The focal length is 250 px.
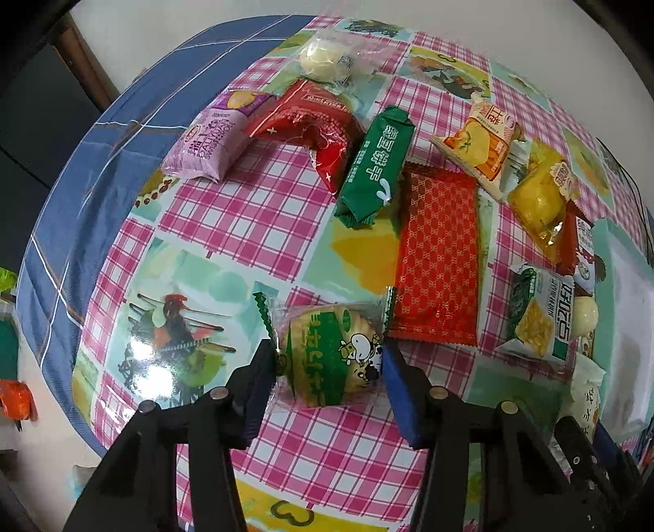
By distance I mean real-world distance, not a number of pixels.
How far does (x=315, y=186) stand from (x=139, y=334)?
0.539 ft

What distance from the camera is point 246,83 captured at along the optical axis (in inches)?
7.98

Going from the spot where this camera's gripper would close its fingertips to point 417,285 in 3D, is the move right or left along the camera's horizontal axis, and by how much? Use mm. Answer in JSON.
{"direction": "right", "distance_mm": 52}

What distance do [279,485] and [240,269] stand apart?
138 mm

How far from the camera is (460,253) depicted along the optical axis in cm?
13.9

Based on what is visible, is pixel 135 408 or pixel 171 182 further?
pixel 171 182

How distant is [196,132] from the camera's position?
5.65 inches

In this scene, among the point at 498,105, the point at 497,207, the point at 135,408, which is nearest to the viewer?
the point at 135,408

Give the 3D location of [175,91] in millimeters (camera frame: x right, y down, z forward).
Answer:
(-196, -247, 212)

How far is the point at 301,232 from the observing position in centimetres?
15.6

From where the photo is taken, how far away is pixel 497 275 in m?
0.147

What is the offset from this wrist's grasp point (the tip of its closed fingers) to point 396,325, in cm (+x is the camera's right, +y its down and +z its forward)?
(3.9, -1.1, 0.3)

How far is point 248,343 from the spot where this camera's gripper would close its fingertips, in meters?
0.046

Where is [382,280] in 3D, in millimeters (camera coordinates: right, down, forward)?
(33, 0, 148)

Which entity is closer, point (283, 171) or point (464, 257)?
point (464, 257)

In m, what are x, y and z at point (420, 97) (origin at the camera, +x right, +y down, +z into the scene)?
(0.094, -0.184, 0.190)

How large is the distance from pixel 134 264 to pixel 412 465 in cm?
23.9

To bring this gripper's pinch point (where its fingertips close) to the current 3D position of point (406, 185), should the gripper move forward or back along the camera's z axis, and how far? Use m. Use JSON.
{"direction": "forward", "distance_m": 0.021}

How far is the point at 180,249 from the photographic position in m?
0.156

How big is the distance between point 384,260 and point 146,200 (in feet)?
0.656

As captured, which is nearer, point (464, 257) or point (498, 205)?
point (464, 257)

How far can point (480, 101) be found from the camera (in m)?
0.146

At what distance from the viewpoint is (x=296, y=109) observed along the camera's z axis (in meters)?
0.120

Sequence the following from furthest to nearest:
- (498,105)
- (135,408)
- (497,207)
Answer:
1. (498,105)
2. (497,207)
3. (135,408)

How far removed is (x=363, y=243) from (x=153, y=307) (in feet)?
0.495

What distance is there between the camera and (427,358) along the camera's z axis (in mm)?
134

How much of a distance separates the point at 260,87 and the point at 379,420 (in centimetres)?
30.7
